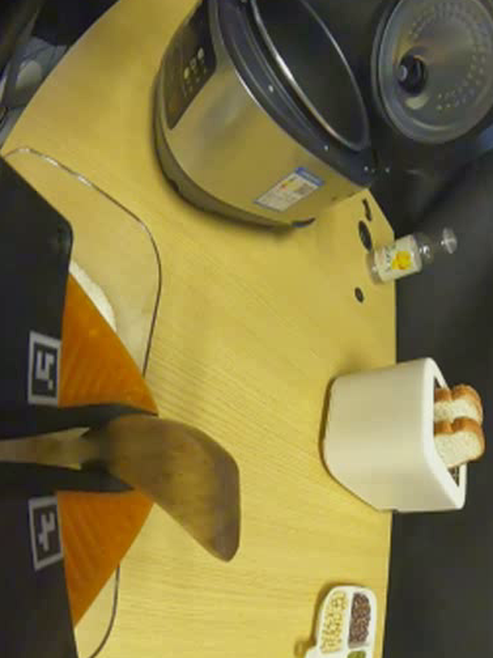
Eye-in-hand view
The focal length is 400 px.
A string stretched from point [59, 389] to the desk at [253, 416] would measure 11.1 inches.
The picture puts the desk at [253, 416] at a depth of 13.9 inches.
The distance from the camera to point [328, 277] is 21.3 inches.
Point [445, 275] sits 29.8 inches from the camera.
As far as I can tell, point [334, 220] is 24.4 inches from the camera.
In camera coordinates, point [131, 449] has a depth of 4.2 inches.
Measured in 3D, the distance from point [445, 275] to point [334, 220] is 13.8 inches.
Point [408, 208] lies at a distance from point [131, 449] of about 39.3 inches.
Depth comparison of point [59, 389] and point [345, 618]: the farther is point [345, 618].
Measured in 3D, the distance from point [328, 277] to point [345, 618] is 17.5 inches.
